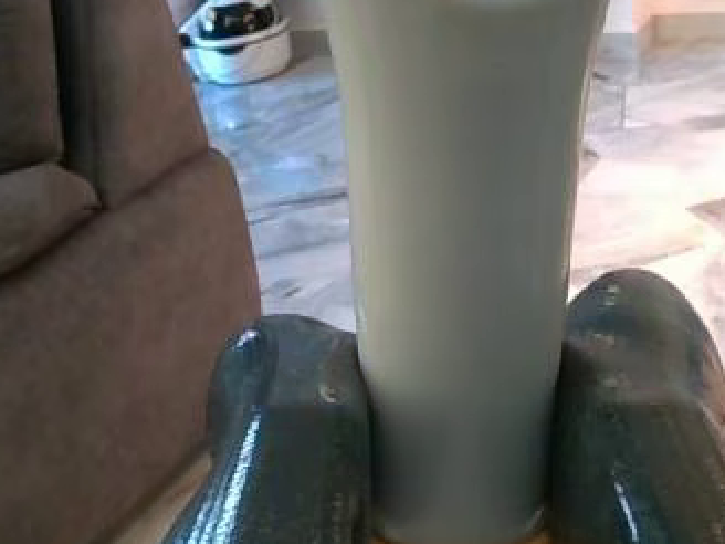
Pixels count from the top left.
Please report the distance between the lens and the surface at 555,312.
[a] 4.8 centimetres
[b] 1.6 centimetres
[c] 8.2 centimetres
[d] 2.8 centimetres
[c]

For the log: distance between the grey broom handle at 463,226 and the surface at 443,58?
1.4 centimetres

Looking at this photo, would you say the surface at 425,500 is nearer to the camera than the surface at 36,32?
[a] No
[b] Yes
[b]

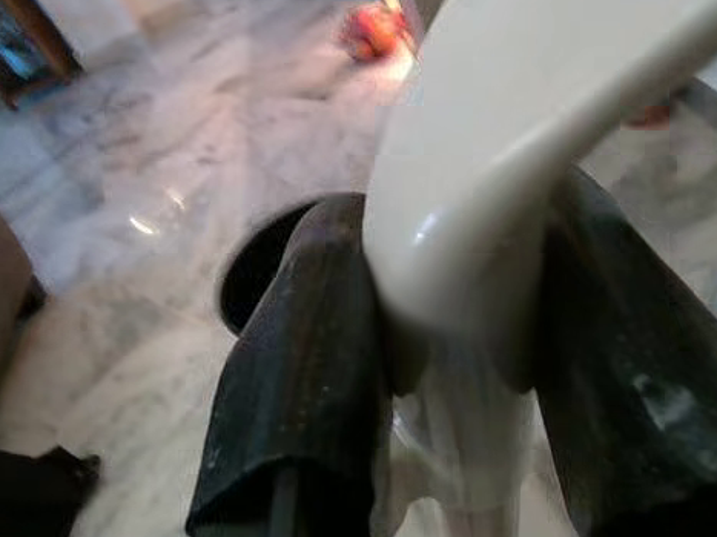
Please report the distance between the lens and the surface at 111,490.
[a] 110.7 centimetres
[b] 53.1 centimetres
[a]

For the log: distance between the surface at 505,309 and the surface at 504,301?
0.1 centimetres

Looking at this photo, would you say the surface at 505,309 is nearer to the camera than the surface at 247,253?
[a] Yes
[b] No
[a]

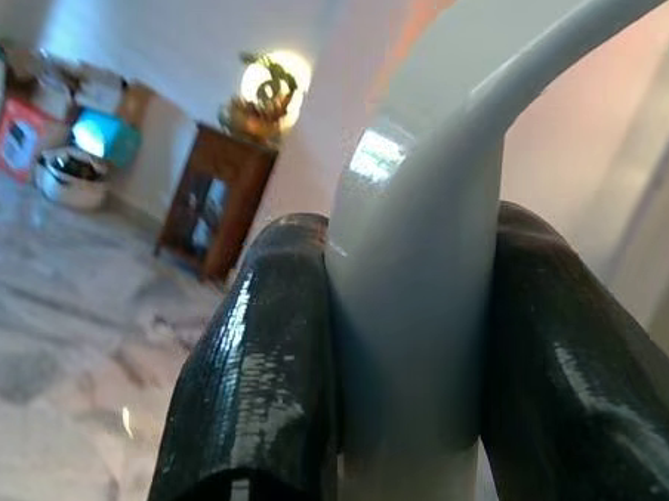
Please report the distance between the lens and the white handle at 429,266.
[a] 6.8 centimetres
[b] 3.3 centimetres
[a]

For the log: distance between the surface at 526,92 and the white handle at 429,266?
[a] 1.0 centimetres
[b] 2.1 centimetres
[b]

